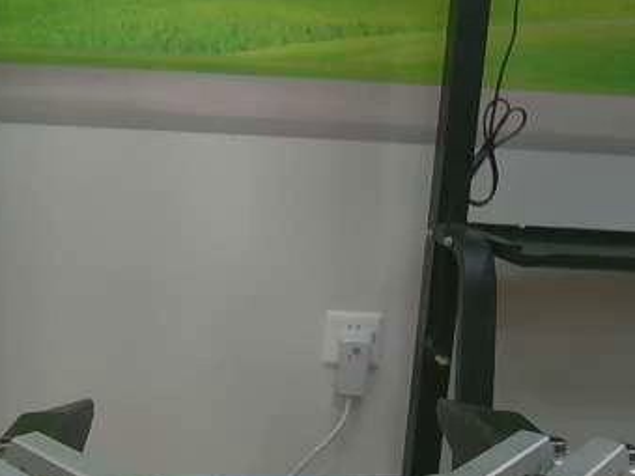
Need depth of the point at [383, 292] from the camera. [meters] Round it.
1.13 meters
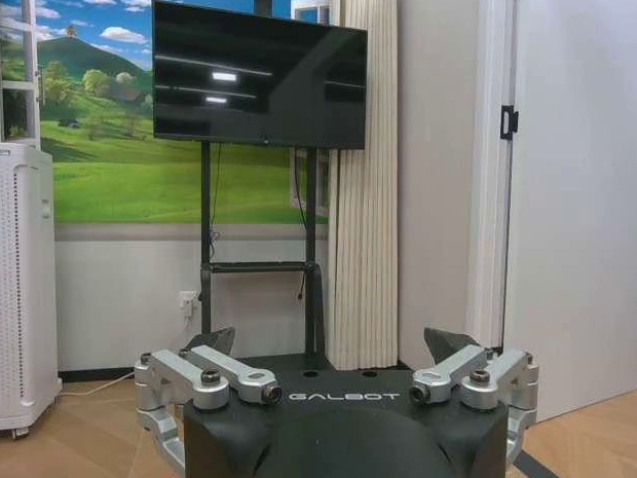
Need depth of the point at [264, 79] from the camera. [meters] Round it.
1.80 meters
